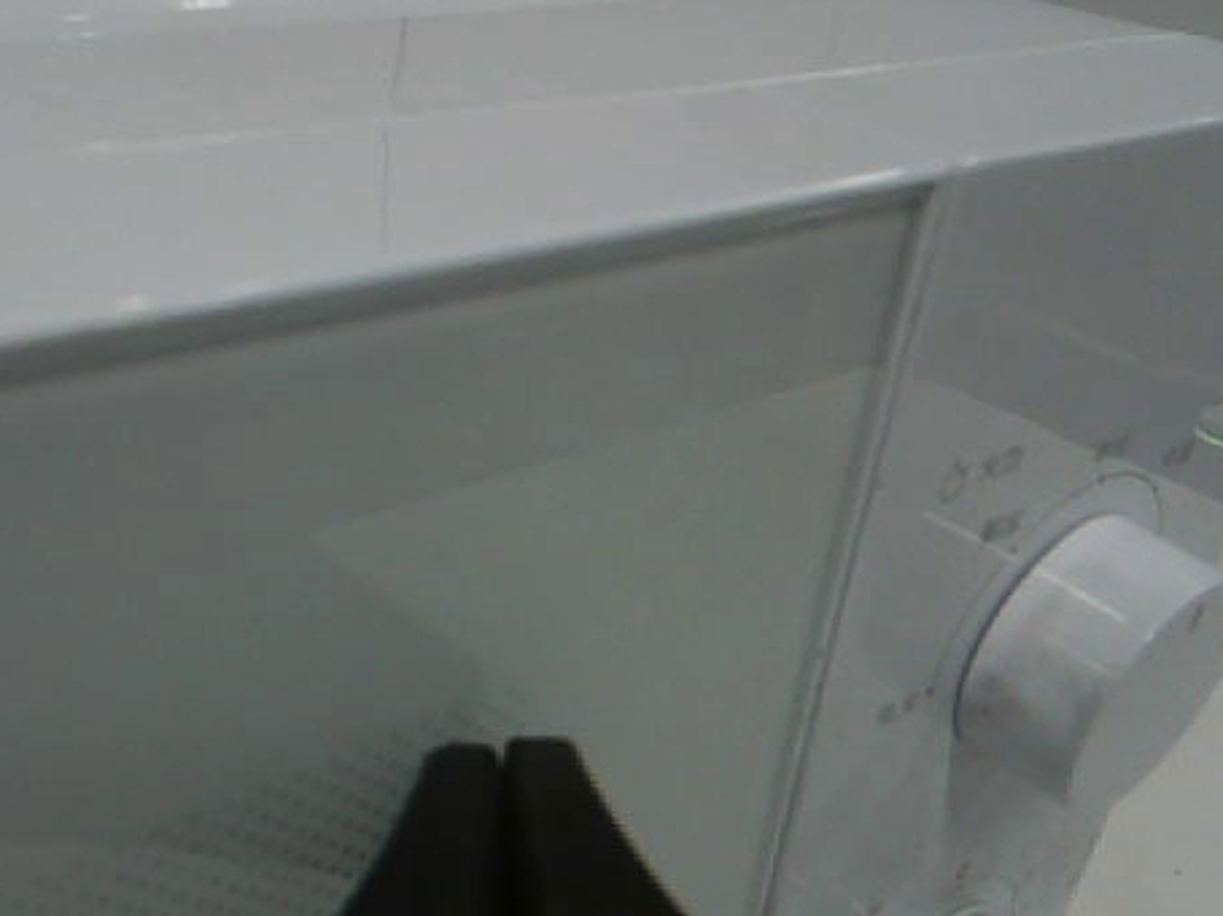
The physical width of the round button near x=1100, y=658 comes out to 0.032 m.
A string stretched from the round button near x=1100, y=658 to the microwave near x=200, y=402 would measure 0.125 m.
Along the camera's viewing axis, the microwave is 0.094 m out.
